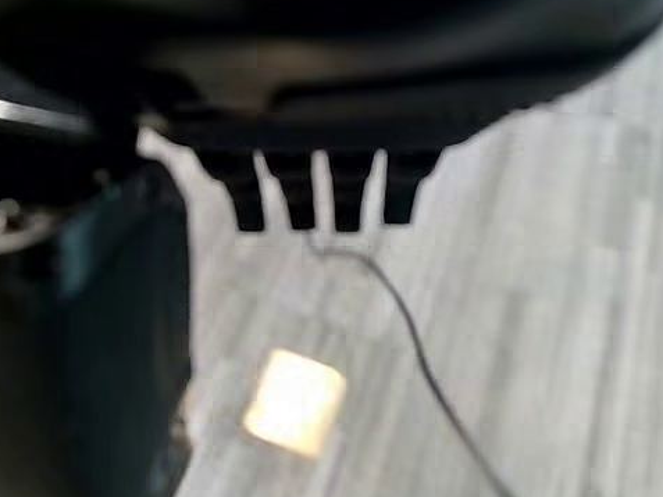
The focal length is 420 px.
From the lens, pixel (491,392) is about 59 cm away.
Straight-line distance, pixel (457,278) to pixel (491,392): 17 cm.
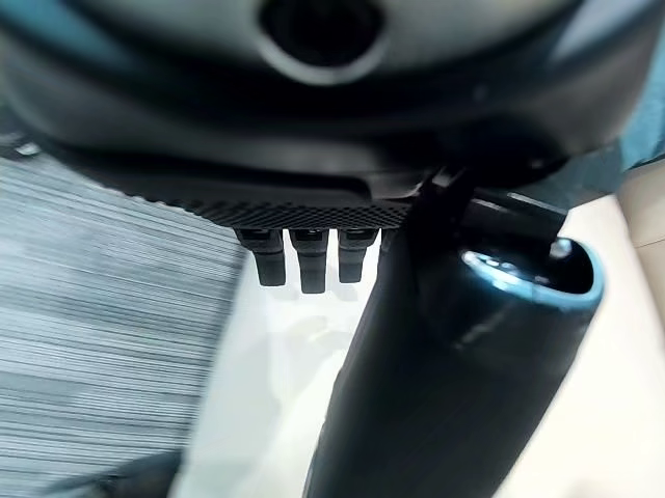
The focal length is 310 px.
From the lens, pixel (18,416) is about 42 cm away.
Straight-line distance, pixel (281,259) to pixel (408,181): 9 cm.
